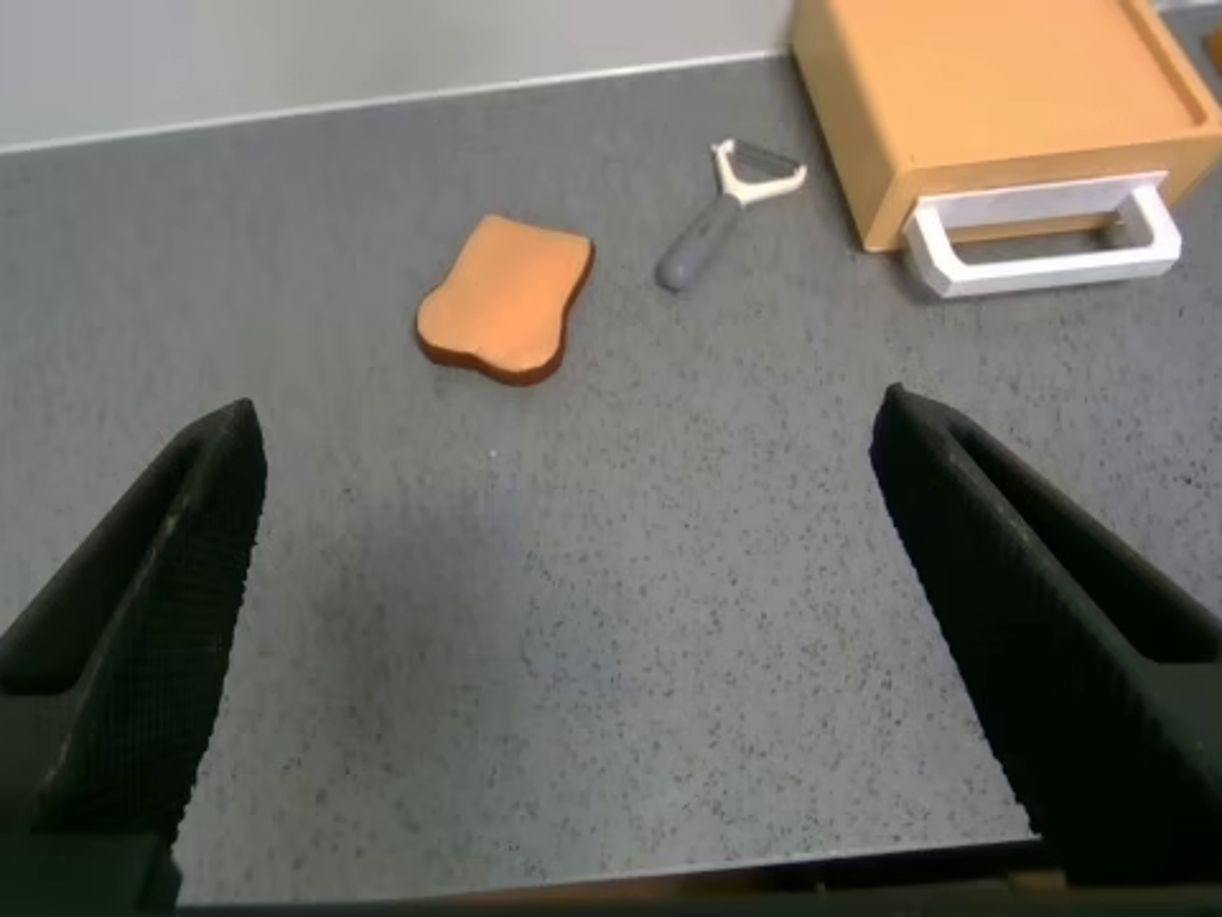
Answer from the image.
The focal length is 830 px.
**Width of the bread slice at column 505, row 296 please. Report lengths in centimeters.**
8.2 centimeters.

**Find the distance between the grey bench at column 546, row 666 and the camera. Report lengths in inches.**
17.4 inches.

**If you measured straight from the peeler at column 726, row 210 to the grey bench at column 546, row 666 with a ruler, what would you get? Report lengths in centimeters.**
32.6 centimeters.

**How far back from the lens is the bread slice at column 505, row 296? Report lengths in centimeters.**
52.6 centimeters.

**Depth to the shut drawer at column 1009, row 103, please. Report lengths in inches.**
19.6 inches.

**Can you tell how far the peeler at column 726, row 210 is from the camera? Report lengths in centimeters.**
55.4 centimeters.

